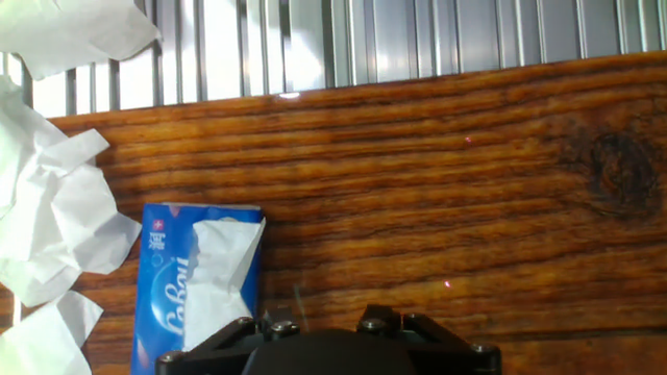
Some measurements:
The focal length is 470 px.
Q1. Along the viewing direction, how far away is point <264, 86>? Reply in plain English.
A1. Around 43.7 centimetres.

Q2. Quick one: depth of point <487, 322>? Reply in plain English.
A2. Roughly 42.5 centimetres from the viewpoint.

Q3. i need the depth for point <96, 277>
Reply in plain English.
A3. 42.3 centimetres or so.

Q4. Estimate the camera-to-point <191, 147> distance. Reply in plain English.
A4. It's about 43.1 centimetres away.

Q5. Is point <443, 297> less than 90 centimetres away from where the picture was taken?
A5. yes

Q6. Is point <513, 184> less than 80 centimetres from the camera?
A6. yes

